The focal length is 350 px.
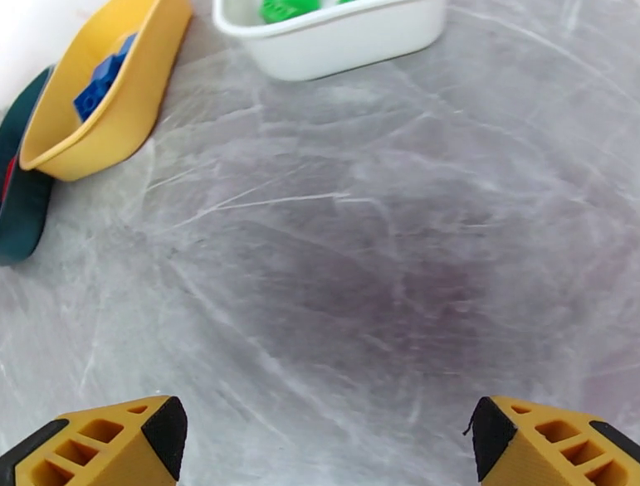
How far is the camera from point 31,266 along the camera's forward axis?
0.269 meters

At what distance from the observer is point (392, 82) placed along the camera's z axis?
0.208 metres

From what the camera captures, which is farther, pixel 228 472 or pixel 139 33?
pixel 139 33

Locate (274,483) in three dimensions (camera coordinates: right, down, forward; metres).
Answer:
(-0.026, 0.133, 0.158)

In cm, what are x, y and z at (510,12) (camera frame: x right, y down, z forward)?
(15.5, -19.0, 20.3)

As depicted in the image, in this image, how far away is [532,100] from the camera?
17.9 cm

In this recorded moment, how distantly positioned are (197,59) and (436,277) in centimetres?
27.0

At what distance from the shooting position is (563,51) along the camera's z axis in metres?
0.182

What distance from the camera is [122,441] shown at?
5.8 cm

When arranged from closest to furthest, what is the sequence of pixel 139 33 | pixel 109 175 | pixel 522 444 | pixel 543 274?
pixel 522 444 → pixel 543 274 → pixel 139 33 → pixel 109 175

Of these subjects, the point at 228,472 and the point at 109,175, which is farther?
the point at 109,175

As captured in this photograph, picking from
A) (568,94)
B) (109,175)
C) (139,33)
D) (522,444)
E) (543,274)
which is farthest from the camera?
(109,175)

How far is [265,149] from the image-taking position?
21.8cm

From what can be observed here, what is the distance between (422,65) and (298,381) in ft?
0.688

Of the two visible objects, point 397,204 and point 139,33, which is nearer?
point 397,204

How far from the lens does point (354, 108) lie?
209 mm

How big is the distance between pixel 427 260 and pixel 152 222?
0.184 metres

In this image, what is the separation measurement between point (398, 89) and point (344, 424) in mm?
198

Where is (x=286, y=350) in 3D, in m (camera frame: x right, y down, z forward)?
(-0.018, 0.056, 0.178)

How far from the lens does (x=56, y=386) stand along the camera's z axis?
0.718 feet

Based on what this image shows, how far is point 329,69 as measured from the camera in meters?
0.208

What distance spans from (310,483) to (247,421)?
0.161 feet

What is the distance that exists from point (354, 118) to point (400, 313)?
11.9 centimetres
